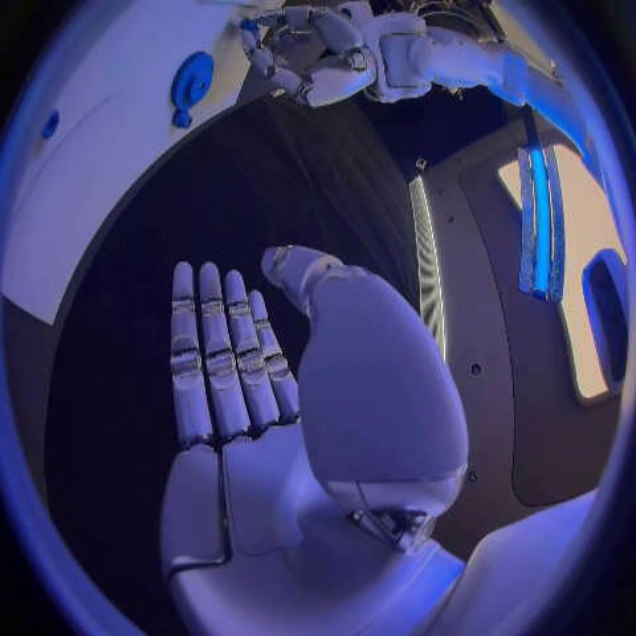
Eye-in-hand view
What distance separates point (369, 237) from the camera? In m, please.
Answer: 1.188 m or so.
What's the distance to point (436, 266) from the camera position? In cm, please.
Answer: Around 176.6 cm.
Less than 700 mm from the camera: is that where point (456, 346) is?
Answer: no
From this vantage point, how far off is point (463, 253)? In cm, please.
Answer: About 150.7 cm.
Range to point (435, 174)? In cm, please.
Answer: Approximately 196.9 cm.
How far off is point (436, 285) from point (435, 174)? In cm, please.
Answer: About 149.6 cm apart.
